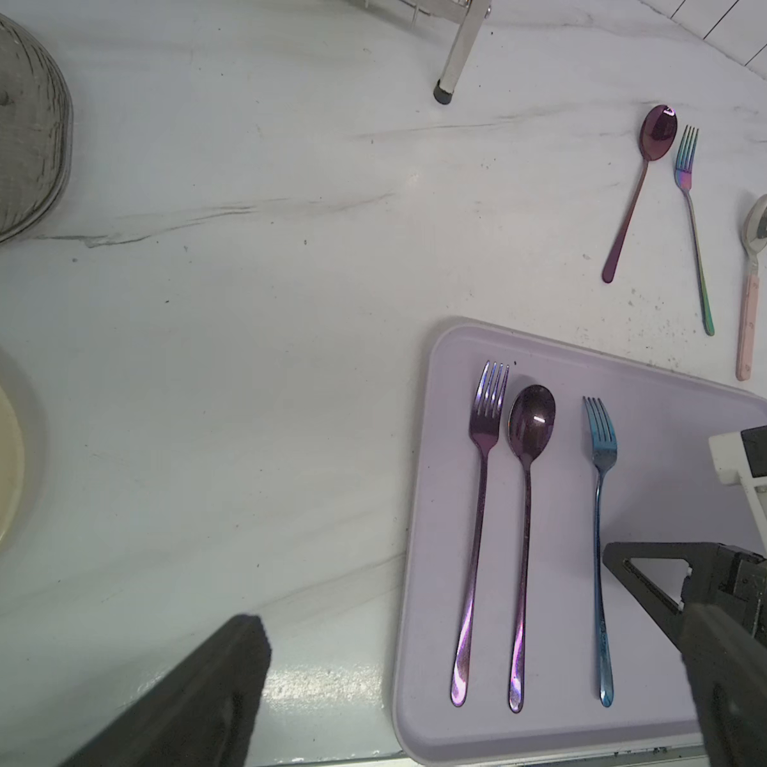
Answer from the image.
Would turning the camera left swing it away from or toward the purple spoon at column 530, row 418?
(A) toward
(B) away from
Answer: (B)
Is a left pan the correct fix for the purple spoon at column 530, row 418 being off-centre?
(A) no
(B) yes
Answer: (A)
